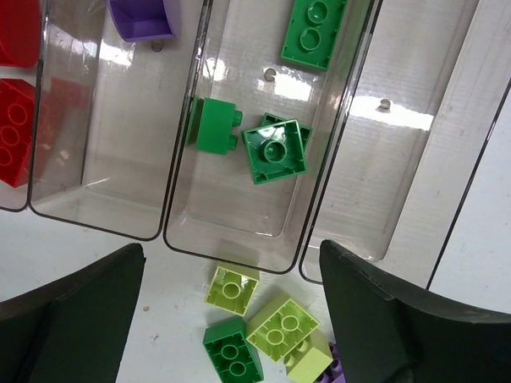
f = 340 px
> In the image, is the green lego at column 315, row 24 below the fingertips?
No.
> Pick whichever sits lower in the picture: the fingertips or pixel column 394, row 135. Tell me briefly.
The fingertips are lower in the picture.
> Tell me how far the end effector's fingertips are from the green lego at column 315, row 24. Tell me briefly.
The green lego at column 315, row 24 is 0.152 m away.
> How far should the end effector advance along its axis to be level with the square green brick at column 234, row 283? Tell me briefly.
0.029 m forward.
